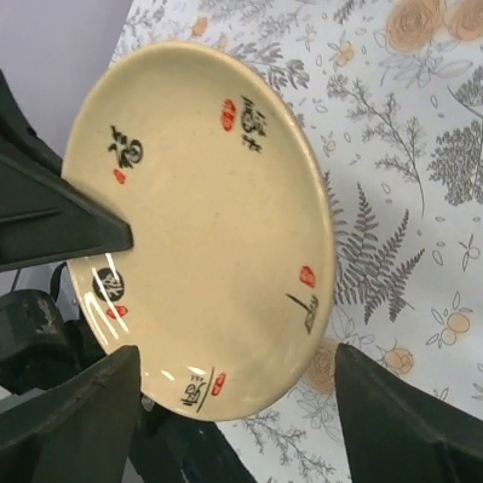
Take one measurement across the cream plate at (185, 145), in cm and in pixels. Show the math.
True span: about 14.5 cm
Edge pixels: (187, 42), (212, 420)
Apparent span = sqrt((212 - 187)^2 + (420 - 42)^2) = 379 px
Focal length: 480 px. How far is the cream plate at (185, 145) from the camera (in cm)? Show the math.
Depth = focal length * true span / apparent span = 480 * 14.5 / 379 = 18.4 cm
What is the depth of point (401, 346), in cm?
30.0
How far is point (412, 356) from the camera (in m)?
0.294
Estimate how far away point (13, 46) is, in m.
0.546
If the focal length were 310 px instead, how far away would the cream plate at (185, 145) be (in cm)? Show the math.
Depth = focal length * true span / apparent span = 310 * 14.5 / 379 = 11.9 cm
